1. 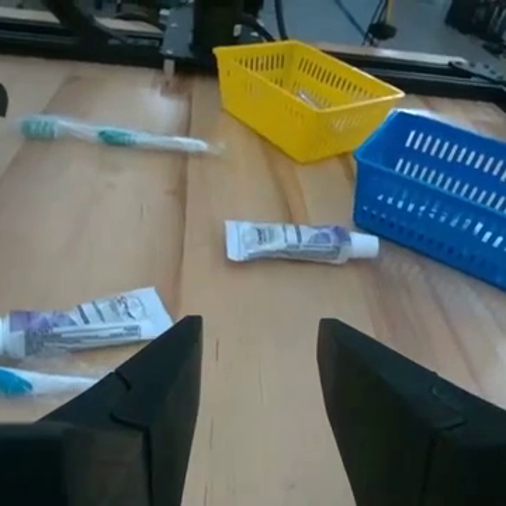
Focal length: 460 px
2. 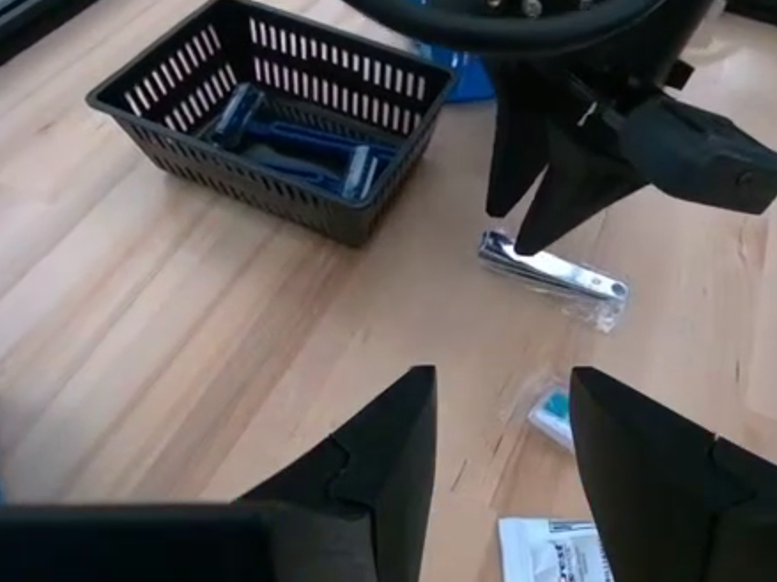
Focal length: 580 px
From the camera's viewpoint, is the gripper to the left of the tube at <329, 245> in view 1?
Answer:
Yes.
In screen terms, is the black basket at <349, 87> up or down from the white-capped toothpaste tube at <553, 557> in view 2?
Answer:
Up.
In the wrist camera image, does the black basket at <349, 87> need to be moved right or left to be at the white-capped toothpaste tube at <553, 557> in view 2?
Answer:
Right.
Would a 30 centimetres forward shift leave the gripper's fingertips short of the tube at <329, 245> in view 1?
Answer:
No.
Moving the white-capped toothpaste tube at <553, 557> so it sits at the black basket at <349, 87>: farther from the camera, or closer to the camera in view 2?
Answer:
Farther.
